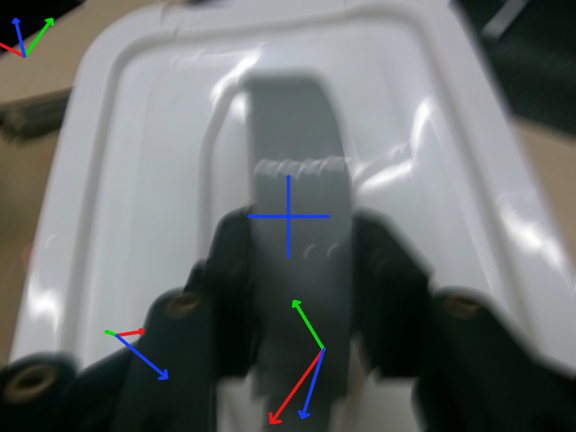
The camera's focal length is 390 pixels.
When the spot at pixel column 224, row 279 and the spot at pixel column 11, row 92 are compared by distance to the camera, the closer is the spot at pixel column 224, row 279.
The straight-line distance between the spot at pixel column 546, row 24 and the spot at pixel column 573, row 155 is 1530 millimeters.
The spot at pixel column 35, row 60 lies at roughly 487 millimeters from the camera.
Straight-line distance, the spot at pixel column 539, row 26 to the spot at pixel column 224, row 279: 1923 millimeters.
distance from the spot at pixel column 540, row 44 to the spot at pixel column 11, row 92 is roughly 1713 millimeters
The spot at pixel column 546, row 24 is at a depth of 1558 millimeters.
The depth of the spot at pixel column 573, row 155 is 392 millimeters.
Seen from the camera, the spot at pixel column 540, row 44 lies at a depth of 1494 millimeters.
